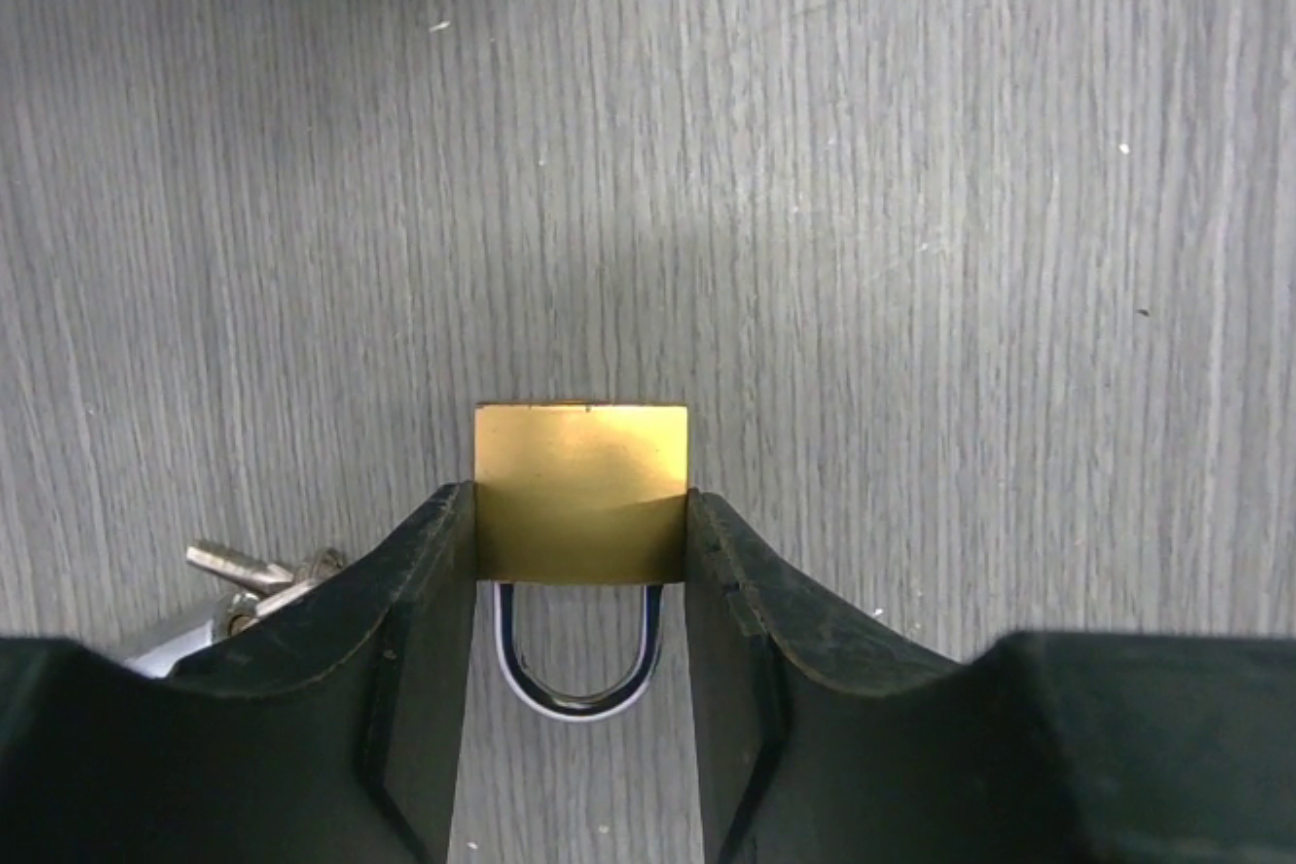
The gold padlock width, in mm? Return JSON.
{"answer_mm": 36}
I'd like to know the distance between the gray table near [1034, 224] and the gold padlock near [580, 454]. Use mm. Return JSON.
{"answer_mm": 96}
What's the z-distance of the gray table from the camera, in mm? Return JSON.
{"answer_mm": 157}
